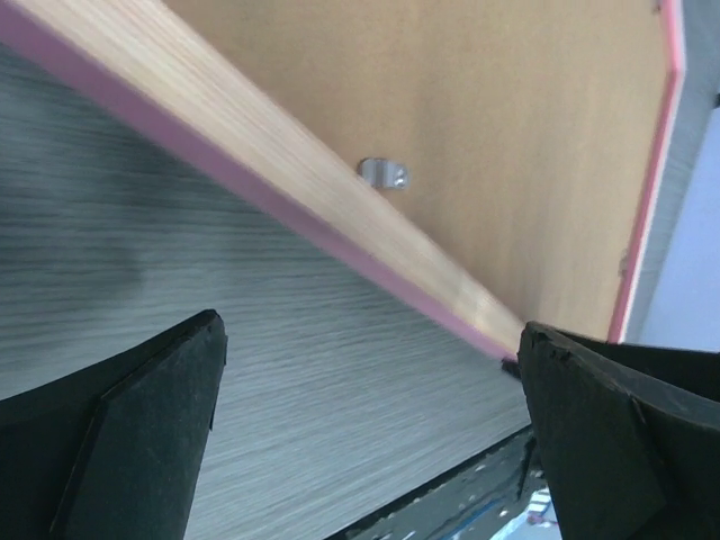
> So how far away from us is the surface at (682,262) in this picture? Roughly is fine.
about 0.69 meters
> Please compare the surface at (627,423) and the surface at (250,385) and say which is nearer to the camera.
the surface at (627,423)
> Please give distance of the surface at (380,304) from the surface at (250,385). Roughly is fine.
about 0.08 meters
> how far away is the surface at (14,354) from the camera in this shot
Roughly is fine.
about 0.14 meters
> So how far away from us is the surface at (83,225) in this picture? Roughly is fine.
about 0.15 meters
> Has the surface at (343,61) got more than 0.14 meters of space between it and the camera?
yes
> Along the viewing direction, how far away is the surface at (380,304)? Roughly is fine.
about 0.25 meters
